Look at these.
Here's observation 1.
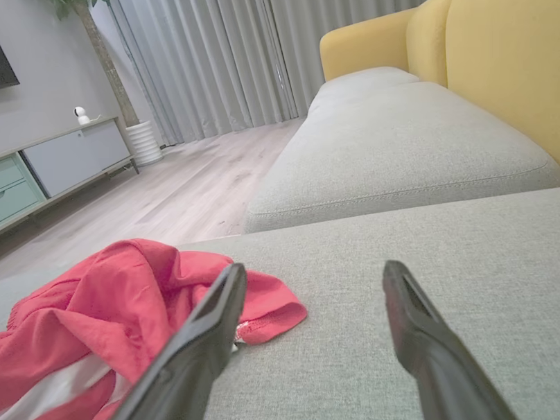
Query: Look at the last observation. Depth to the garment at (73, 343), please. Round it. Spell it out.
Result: twenty-one centimetres
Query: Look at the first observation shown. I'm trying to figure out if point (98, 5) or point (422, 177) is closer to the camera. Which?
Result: point (422, 177)
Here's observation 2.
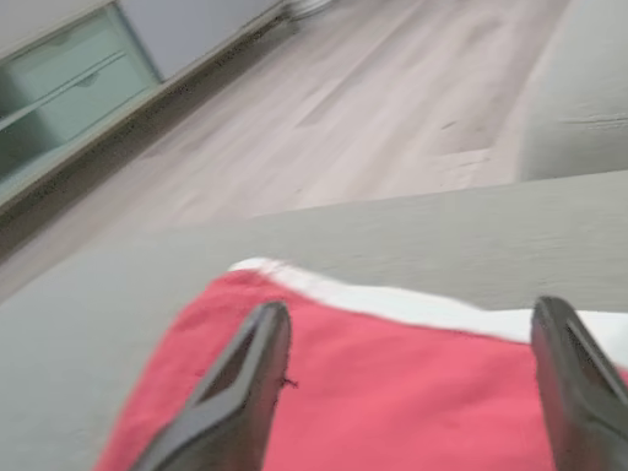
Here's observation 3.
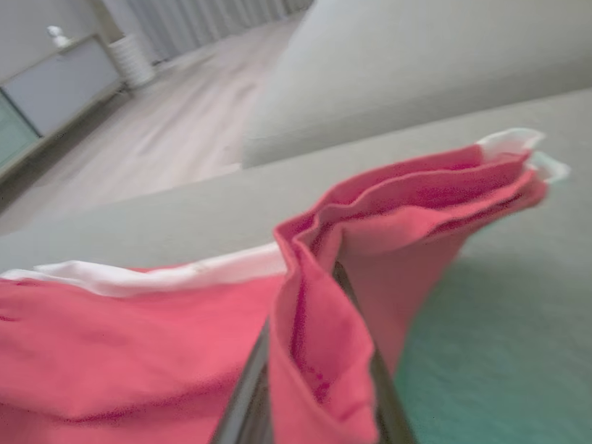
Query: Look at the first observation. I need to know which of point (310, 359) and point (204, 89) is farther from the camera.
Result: point (204, 89)
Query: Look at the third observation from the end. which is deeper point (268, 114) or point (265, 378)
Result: point (268, 114)
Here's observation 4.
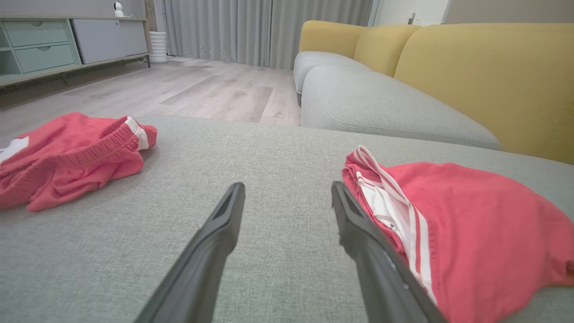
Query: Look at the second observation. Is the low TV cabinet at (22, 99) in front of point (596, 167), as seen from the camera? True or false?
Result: false
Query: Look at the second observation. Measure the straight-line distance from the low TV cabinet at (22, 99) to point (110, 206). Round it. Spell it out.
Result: forty-four centimetres
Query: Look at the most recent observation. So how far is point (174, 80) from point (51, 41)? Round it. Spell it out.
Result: eighty-eight centimetres
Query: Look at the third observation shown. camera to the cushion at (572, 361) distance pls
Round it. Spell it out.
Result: twelve centimetres
